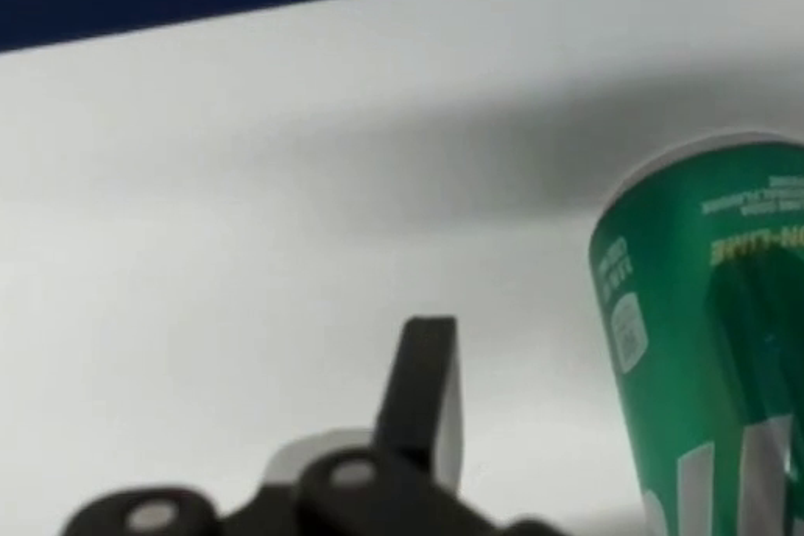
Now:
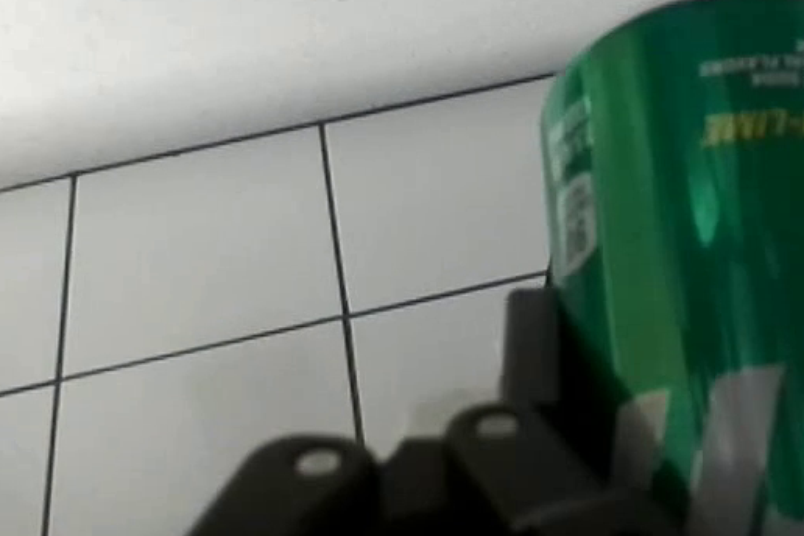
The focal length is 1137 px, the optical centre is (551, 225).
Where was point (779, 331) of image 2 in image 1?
moved
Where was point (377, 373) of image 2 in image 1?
out of view
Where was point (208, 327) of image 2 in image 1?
out of view
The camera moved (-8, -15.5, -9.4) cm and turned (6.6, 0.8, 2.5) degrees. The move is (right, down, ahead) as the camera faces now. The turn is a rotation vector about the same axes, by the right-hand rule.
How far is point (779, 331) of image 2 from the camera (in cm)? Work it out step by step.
In image 1: it moved, so can't triangulate
Estimated depth ≈ 13.0 cm
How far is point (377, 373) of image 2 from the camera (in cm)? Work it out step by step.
In image 1: out of view, so can't triangulate
Estimated depth ≈ 77.9 cm
